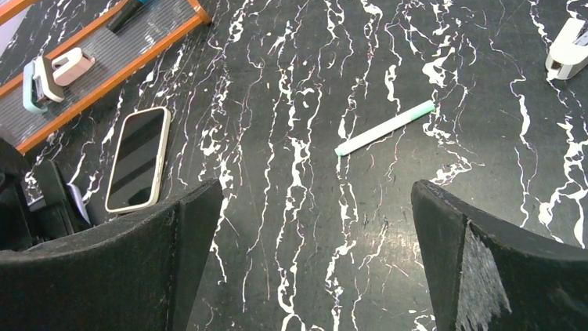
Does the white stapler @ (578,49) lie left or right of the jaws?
right

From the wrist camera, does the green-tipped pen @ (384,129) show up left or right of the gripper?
right

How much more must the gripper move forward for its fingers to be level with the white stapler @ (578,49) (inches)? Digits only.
8.2

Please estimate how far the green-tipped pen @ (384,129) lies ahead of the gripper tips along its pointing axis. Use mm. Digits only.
180

